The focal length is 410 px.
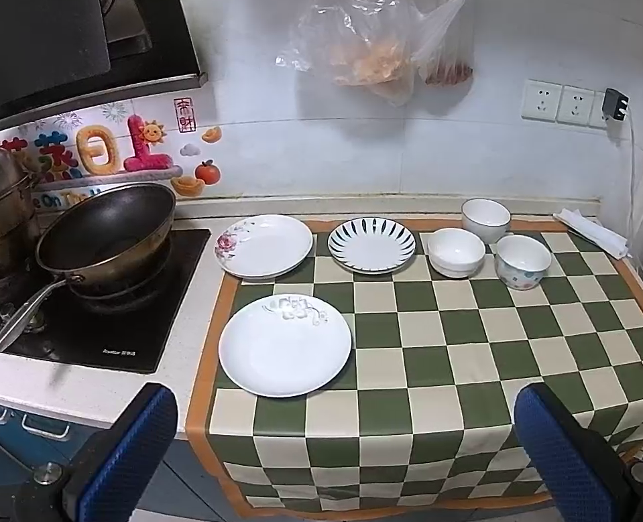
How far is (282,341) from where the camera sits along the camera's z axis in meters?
0.68

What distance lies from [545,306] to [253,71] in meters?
0.74

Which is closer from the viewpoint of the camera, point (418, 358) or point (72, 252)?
point (418, 358)

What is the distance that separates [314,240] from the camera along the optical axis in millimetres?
892

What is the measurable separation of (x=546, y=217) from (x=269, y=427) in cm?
81.1

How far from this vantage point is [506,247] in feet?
2.50

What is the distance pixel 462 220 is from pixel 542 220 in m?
0.22

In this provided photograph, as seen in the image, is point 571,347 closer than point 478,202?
Yes

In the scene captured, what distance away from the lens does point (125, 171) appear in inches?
36.46

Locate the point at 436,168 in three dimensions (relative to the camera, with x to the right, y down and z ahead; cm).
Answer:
(26.0, -21.1, 89.4)

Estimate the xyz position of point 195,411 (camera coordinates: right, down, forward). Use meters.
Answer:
(-0.193, 0.226, 0.575)

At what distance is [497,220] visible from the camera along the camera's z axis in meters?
0.82

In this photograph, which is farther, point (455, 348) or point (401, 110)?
point (401, 110)

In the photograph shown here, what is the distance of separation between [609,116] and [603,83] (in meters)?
0.09

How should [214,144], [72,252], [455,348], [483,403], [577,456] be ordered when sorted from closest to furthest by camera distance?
[577,456] → [483,403] → [455,348] → [72,252] → [214,144]

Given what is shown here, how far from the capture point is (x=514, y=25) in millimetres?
656

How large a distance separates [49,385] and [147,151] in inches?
22.29

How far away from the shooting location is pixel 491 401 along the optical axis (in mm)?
558

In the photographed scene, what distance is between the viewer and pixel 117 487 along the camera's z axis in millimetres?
76

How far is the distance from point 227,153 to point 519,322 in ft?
2.31

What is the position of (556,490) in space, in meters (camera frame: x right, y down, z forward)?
(0.058, 0.057, 0.078)

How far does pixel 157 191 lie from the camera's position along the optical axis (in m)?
0.81

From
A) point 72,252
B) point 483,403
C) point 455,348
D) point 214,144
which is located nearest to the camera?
point 483,403
